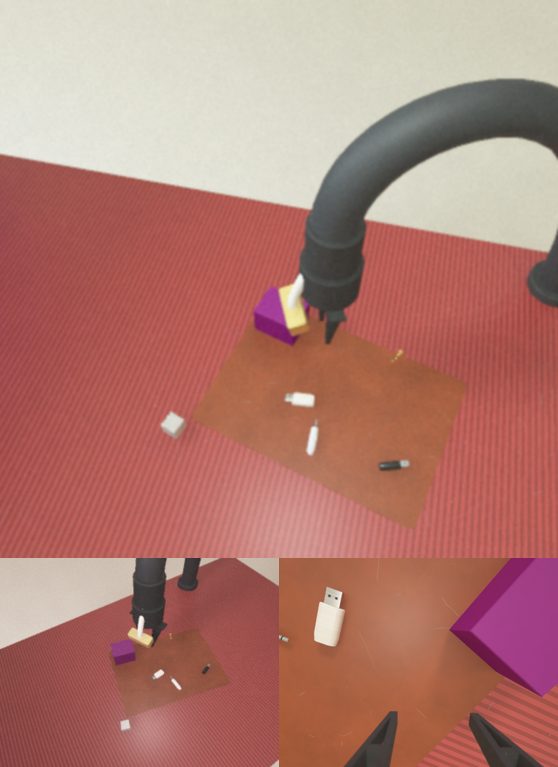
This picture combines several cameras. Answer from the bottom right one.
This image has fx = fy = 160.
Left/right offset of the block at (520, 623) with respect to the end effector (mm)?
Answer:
right by 41
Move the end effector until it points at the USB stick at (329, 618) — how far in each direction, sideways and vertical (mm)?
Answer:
left by 75, then up by 53
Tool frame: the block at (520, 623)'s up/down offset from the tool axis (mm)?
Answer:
up by 48
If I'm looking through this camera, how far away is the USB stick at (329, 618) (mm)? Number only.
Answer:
120
